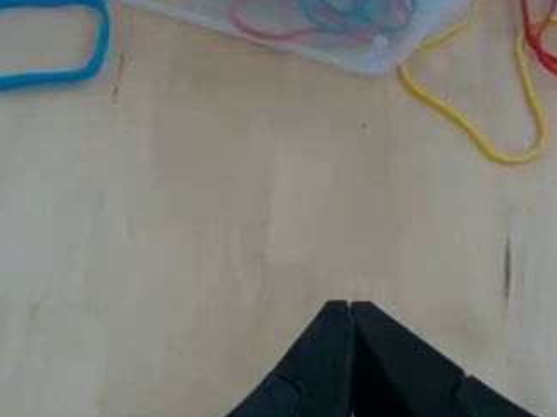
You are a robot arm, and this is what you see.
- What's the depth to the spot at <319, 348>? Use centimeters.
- Approx. 8.1 centimeters
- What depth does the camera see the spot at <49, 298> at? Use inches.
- Approx. 7.1 inches
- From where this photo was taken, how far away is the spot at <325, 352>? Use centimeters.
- Approx. 8.0 centimeters
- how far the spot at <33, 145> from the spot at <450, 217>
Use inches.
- Approx. 6.3 inches
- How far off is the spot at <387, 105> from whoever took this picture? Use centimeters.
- Approx. 24.2 centimeters
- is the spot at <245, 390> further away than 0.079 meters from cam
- Yep
